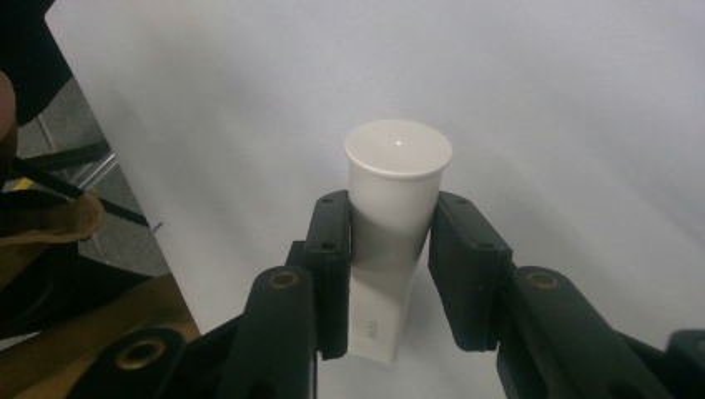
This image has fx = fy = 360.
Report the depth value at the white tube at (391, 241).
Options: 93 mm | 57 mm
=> 93 mm
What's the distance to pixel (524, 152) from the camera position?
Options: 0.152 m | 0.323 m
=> 0.152 m
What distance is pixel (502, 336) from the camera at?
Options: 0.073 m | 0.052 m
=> 0.073 m
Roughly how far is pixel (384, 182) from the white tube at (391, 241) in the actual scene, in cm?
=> 1.9 cm
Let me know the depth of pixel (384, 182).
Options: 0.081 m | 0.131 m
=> 0.081 m
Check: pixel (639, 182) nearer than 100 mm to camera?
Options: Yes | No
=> No
